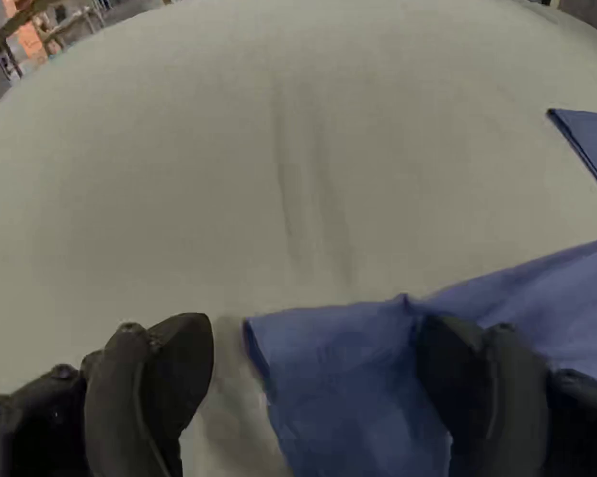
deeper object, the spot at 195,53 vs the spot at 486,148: the spot at 195,53
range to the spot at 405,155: 13.4 centimeters
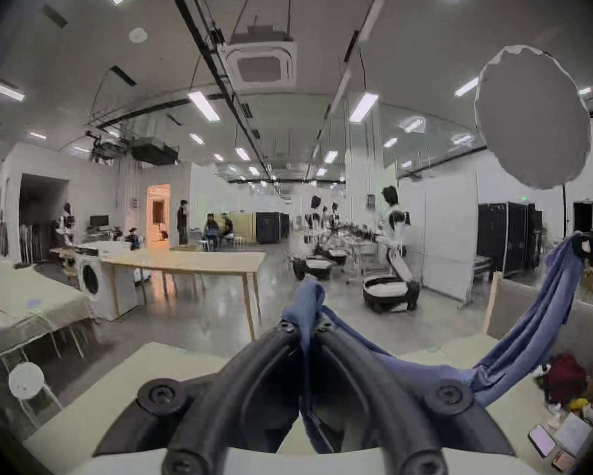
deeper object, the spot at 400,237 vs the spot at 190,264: the spot at 400,237
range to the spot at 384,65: 344.6 centimeters
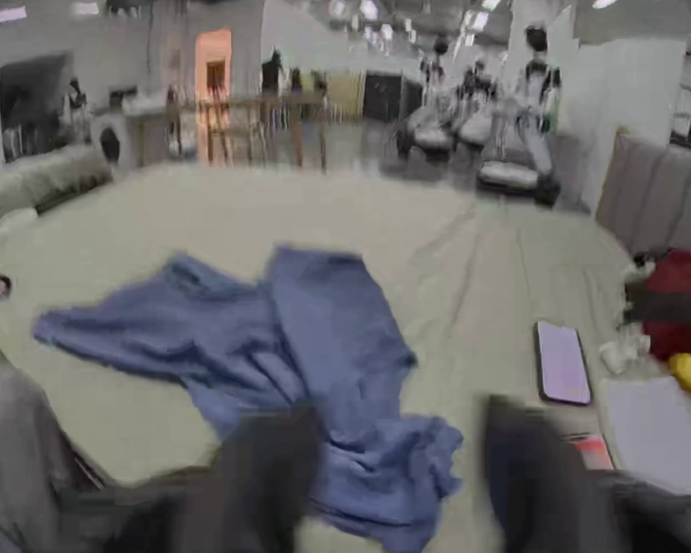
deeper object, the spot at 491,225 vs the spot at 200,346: the spot at 491,225
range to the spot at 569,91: 258.2 centimeters
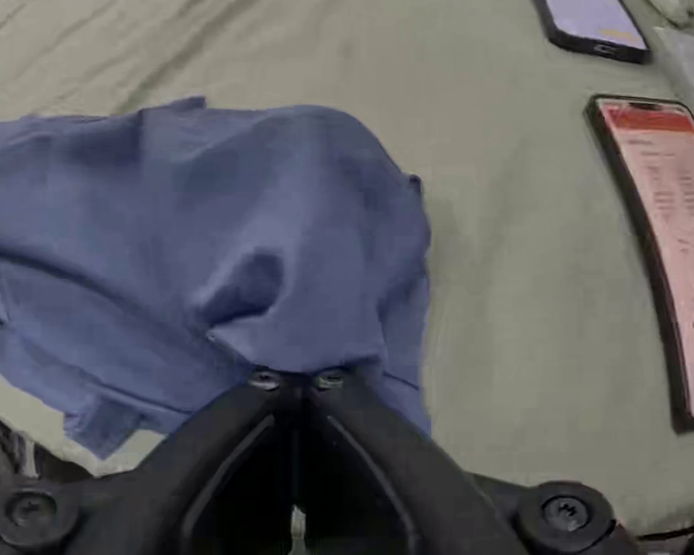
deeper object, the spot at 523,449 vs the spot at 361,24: the spot at 361,24
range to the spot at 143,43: 22.7 centimeters
